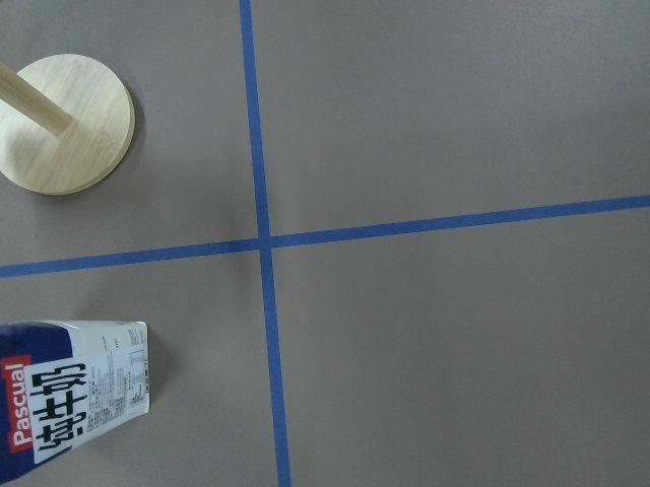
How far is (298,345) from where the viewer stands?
1.238 feet

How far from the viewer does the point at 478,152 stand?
396 mm

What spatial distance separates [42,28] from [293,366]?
37.8 centimetres

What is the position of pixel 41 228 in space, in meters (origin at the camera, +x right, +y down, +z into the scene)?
(-0.241, -0.015, 0.399)

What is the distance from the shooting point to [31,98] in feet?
1.163

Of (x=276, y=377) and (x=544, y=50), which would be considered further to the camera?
(x=544, y=50)

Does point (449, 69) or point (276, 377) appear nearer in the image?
point (276, 377)

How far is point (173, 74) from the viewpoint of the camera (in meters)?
0.416

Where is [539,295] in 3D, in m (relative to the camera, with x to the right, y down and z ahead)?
(0.171, 0.039, 0.377)

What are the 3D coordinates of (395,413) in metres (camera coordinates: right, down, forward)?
(0.054, 0.130, 0.367)

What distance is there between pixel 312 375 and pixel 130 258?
0.586 ft

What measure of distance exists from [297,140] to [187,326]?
17.9 centimetres

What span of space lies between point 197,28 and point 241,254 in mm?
208

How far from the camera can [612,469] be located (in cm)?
35.6

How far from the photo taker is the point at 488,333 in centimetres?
37.4

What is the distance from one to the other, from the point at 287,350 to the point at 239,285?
6.6 centimetres

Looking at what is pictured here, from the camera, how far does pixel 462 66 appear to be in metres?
0.407

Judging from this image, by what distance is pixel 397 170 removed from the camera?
1.298 feet

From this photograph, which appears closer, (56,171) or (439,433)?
(439,433)

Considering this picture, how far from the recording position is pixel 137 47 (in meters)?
0.421

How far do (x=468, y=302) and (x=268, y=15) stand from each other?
0.304 m
